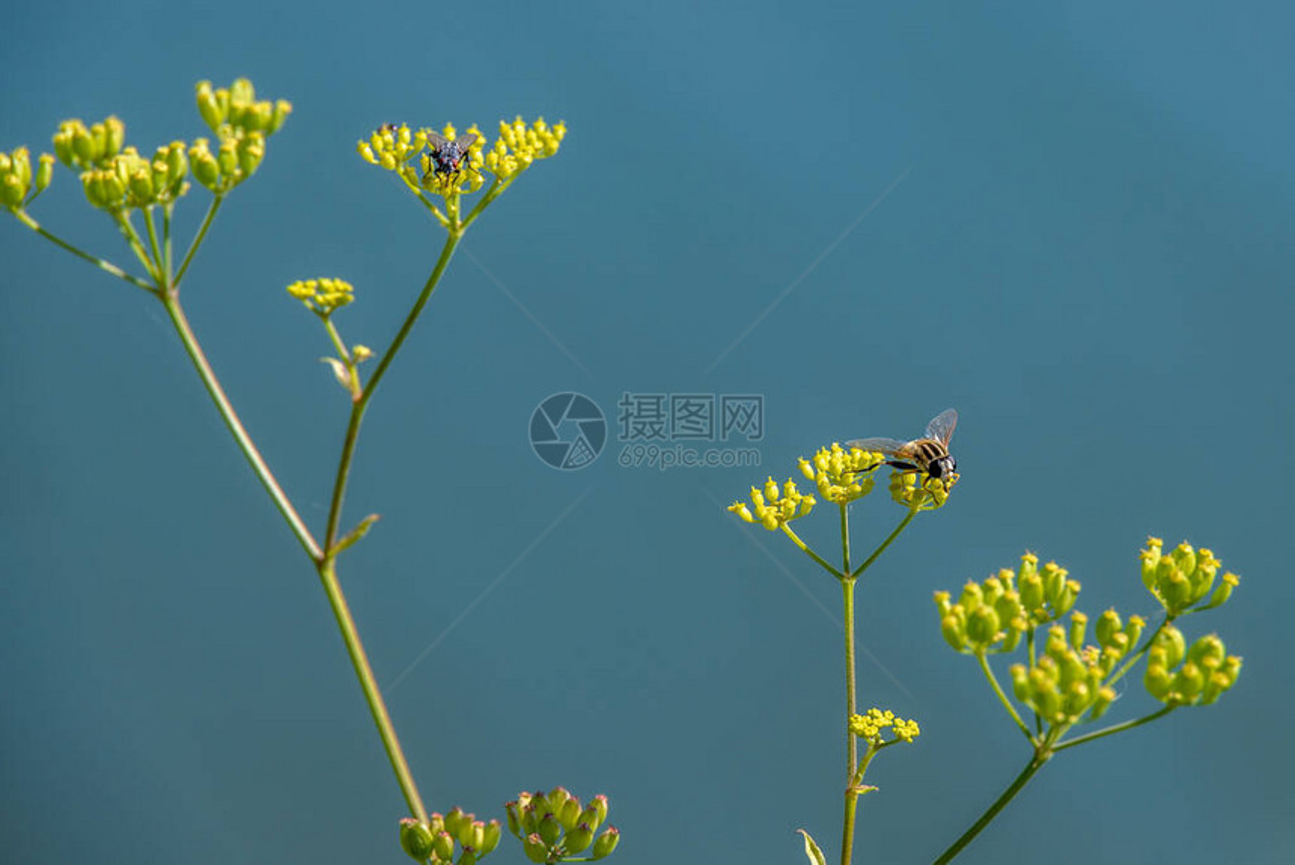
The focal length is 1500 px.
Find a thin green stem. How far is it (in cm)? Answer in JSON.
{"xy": [372, 386], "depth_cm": 16.9}
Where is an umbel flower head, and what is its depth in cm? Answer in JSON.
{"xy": [446, 158], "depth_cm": 19.6}
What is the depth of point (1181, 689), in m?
0.17
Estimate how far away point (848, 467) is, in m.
0.21
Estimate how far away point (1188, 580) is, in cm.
18.3
